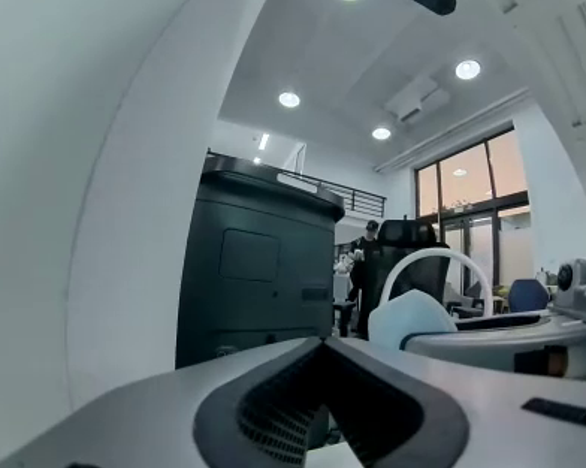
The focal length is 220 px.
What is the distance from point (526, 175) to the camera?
2.93m

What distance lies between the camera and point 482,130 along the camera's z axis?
3829 mm

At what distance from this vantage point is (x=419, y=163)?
18.991ft

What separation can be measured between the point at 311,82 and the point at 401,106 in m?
2.18

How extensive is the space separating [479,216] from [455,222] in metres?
0.67

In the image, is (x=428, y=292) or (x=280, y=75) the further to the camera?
(x=280, y=75)

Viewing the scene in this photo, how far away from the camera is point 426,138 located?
5.01 m

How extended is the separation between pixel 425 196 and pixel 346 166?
8.307ft

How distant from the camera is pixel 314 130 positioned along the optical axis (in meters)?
6.06

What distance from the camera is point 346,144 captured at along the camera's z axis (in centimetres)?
638.6

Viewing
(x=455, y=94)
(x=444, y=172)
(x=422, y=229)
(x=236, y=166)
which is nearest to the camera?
(x=236, y=166)

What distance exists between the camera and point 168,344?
9.60 inches

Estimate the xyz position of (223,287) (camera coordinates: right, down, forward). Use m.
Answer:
(-0.167, 0.128, 0.527)

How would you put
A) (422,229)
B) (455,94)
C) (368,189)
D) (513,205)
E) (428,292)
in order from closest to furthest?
(428,292) → (422,229) → (513,205) → (455,94) → (368,189)

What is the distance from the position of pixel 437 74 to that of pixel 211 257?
18.234 ft

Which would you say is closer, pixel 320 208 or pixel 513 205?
pixel 320 208

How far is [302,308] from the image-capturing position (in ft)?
2.08

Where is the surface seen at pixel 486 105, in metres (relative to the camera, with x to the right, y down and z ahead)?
(4.328, -2.970, 3.588)

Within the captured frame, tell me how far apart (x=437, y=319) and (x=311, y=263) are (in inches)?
21.91

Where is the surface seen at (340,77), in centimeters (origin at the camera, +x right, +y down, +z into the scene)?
(96.6, -348.1, 427.9)

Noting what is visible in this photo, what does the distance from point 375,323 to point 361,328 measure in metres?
1.13

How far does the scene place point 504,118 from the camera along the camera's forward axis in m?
3.31

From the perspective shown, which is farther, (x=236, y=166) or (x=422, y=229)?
(x=422, y=229)
